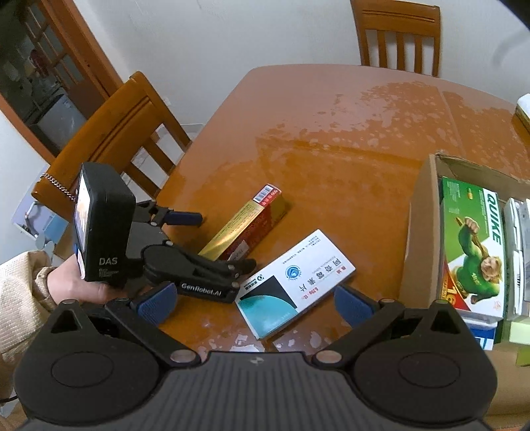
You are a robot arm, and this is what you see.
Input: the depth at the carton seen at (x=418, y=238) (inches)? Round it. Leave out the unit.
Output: 7
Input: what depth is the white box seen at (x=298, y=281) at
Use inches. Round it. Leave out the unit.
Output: 9
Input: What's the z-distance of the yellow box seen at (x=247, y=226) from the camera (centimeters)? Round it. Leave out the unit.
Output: 27
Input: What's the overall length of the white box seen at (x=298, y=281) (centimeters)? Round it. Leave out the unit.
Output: 12
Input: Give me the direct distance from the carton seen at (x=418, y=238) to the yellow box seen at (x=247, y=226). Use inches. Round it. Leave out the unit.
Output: 7
